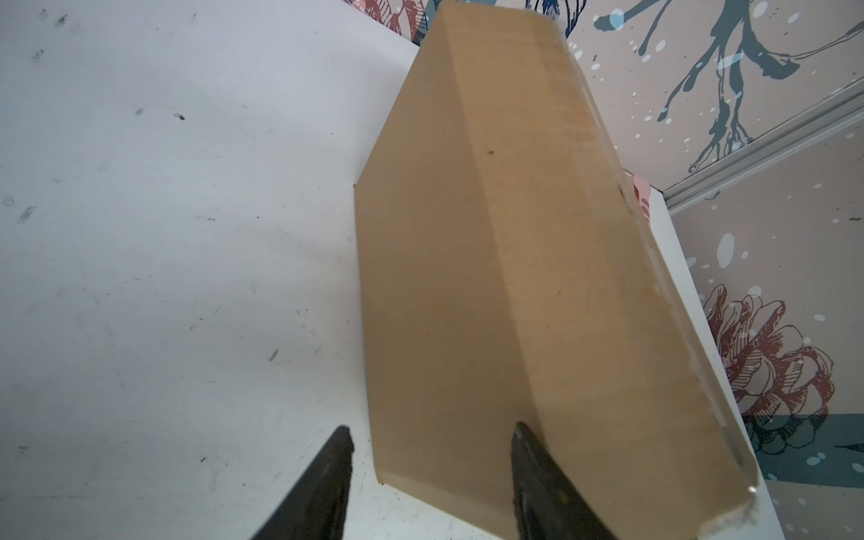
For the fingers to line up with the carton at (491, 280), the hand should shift 2.4 centimeters right.
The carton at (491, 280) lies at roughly 11.6 centimeters from the camera.
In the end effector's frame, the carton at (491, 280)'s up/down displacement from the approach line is 3.0 centimeters up.
